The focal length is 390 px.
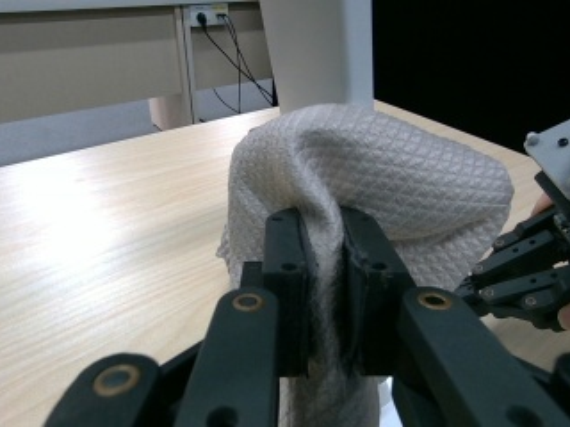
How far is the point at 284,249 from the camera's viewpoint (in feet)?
0.27

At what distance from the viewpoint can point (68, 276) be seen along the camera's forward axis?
30.7 cm

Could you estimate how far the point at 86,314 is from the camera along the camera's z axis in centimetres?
27.6

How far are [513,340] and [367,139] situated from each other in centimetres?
24.2

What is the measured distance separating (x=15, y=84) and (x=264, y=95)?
3.451ft

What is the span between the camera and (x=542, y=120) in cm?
105.9

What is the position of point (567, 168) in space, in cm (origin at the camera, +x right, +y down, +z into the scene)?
(12.9, -2.1, 17.4)

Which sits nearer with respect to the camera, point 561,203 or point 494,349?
point 494,349

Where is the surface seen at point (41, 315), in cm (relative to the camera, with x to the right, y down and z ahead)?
(-17.3, 7.3, 27.4)

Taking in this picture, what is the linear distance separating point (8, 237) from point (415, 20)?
1.33 meters

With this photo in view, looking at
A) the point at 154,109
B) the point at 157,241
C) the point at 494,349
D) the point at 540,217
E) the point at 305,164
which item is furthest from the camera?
the point at 154,109

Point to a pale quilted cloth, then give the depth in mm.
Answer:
(373, 178), 99 mm

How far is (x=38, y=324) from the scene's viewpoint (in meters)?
0.27

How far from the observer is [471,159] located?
11.0cm

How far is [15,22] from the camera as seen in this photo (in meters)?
1.28

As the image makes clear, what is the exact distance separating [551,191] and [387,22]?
1.37 meters

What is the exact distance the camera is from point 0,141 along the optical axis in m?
2.06
